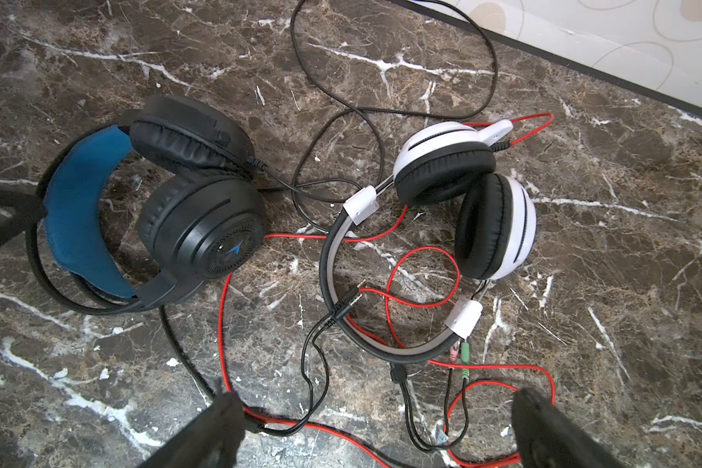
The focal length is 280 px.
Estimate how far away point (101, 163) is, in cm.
28.8
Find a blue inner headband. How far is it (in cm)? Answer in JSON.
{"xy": [94, 158], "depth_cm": 28.0}
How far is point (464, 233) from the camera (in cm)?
30.1
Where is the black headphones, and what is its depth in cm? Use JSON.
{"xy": [201, 223], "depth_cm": 21.1}
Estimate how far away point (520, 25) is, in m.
0.40
